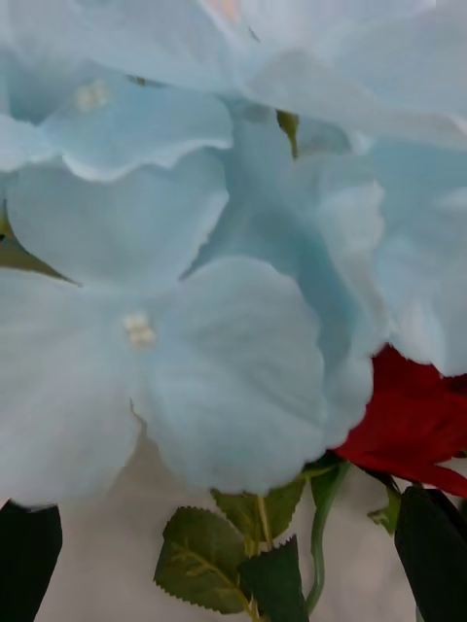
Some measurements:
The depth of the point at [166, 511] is 15.0 centimetres.
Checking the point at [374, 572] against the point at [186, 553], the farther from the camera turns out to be the point at [374, 572].
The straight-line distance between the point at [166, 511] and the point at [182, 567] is 2.2 centimetres.
